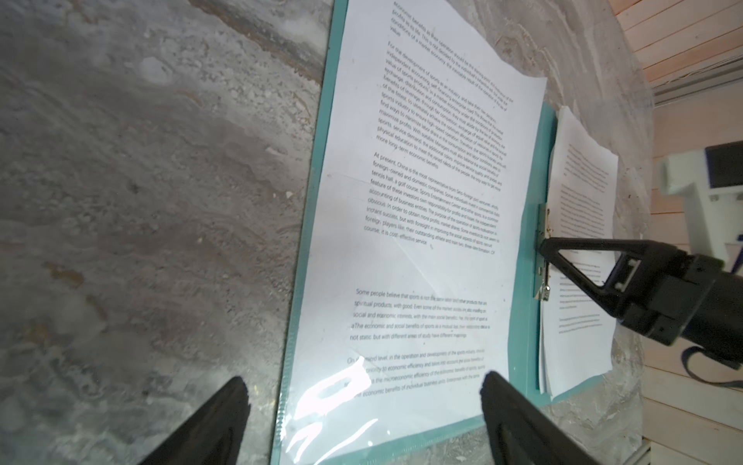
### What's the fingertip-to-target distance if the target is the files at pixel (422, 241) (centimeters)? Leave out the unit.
11.4

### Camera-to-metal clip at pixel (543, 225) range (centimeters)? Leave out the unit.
27.9

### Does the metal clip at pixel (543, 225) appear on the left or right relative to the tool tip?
right

